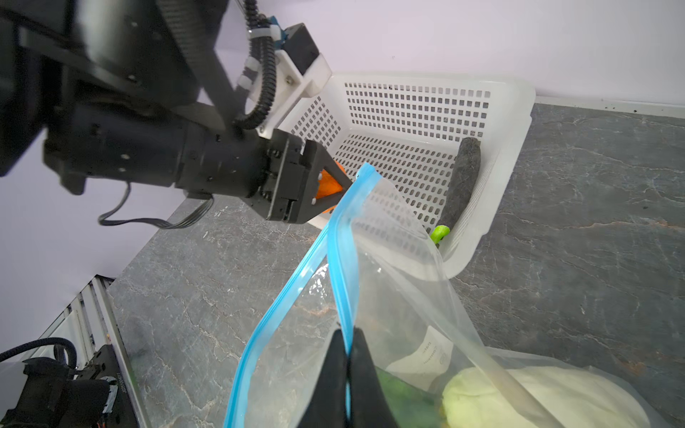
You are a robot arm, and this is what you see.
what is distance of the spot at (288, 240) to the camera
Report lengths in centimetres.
43.1 centimetres
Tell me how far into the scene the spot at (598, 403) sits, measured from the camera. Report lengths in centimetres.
16.6 centimetres
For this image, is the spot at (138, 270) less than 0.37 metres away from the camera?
No
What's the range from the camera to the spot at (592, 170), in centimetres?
30.7 centimetres
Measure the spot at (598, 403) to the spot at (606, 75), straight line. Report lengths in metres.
0.404 metres
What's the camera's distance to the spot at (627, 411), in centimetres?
16.3 centimetres
